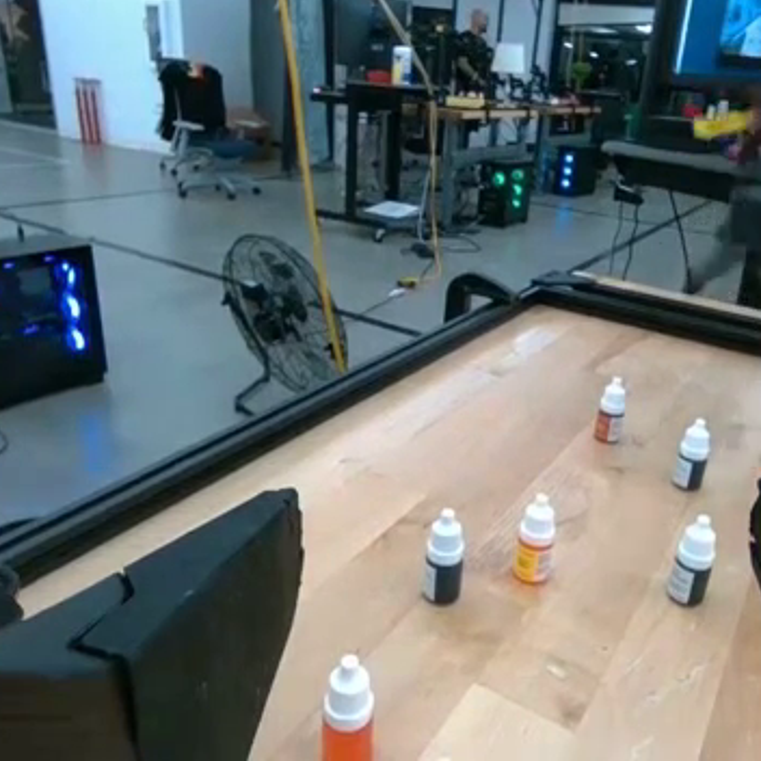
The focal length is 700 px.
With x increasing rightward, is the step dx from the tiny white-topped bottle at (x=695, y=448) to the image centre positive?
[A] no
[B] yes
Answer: [A] no
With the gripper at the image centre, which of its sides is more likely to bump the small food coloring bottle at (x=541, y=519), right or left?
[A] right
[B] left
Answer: [A] right
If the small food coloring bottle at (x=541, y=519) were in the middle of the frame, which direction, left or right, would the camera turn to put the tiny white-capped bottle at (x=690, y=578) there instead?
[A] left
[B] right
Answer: [B] right
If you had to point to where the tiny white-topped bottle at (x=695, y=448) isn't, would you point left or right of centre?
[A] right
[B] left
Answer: [B] left
